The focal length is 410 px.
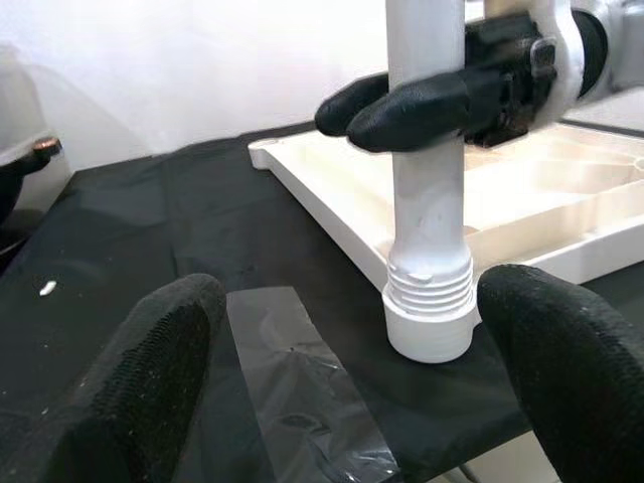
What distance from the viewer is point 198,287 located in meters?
0.09

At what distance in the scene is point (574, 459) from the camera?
0.07 meters

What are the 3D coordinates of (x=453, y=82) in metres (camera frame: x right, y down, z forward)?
(0.053, -0.065, 0.166)

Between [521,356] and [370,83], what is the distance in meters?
0.17

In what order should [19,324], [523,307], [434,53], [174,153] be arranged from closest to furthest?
[523,307]
[434,53]
[19,324]
[174,153]

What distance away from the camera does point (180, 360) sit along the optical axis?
7.3 centimetres

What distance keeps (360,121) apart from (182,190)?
1.490 ft

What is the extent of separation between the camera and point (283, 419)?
21.0cm

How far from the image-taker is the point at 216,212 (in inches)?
19.15

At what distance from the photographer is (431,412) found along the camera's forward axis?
20.6 centimetres

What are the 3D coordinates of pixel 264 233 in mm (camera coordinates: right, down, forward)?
(-60, -6, 420)

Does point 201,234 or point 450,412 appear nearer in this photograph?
point 450,412

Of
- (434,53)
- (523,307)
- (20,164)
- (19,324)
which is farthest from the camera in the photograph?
(20,164)

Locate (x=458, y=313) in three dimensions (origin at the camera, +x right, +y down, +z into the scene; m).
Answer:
(0.073, 0.040, 0.221)

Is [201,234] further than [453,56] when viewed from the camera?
Yes

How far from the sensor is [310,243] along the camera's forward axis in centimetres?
38.9

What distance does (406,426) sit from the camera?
0.20 m

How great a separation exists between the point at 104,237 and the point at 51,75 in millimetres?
390

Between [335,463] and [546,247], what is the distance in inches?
8.20

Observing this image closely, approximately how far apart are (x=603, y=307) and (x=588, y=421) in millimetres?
19

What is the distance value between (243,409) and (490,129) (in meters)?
0.19

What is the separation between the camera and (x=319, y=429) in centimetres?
20.3

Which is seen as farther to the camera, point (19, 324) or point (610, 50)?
point (19, 324)
